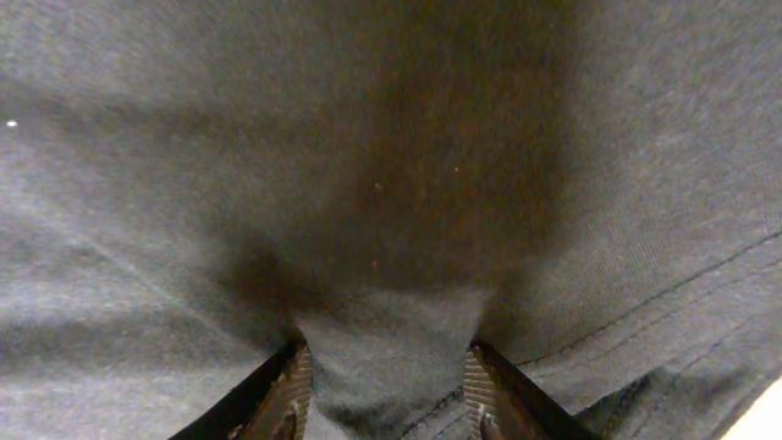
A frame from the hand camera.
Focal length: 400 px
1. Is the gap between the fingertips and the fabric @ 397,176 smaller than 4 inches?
yep
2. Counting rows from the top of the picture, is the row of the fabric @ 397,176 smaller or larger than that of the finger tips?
smaller
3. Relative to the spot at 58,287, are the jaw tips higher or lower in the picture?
lower
